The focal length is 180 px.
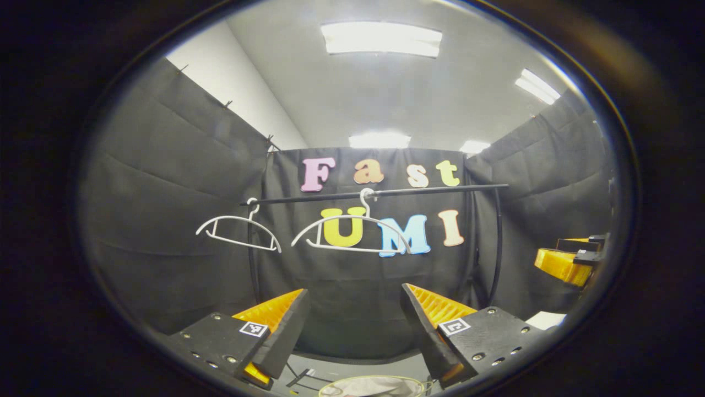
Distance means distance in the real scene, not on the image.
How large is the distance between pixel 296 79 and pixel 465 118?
8.390ft

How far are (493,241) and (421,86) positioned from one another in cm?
228.0

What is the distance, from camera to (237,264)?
910mm

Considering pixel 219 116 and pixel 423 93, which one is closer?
pixel 219 116

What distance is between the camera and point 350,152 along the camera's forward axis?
1316mm

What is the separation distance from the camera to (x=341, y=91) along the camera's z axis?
206.1 cm

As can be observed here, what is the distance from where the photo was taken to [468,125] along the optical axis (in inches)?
85.85

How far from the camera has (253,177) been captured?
49.12 inches

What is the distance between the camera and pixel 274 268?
1.023 meters

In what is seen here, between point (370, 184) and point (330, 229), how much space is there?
44.7cm

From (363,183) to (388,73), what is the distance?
6.071ft

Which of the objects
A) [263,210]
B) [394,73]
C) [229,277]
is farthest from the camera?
[394,73]

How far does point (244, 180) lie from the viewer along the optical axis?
1.142 m

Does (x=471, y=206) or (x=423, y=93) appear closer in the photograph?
(x=471, y=206)

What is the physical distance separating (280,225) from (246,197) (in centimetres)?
36.6

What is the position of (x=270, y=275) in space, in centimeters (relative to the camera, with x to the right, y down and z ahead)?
(-55.4, 57.4, 100.3)

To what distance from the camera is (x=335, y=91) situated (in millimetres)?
2052

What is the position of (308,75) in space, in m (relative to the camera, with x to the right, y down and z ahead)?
(-0.566, -1.851, 1.704)

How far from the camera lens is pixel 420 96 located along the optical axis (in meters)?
1.967

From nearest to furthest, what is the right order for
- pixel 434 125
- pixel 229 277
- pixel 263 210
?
pixel 229 277
pixel 263 210
pixel 434 125

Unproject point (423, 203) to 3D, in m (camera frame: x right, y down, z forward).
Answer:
(0.473, 0.019, 1.094)

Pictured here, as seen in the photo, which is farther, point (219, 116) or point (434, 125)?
point (434, 125)

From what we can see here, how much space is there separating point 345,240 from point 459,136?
2845mm
